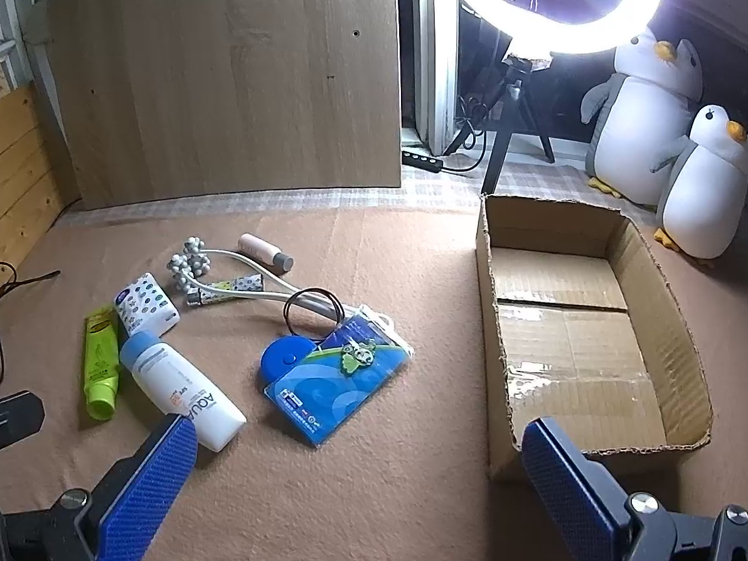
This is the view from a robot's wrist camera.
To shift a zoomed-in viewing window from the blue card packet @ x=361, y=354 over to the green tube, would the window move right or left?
Left
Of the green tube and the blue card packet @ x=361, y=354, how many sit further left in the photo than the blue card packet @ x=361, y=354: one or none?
One
